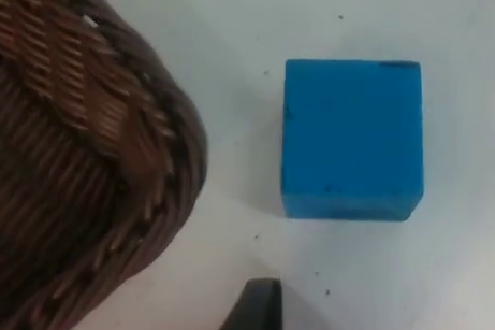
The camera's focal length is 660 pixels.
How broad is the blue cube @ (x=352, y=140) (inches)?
1.9 in
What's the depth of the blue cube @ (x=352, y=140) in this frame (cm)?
22.4 cm
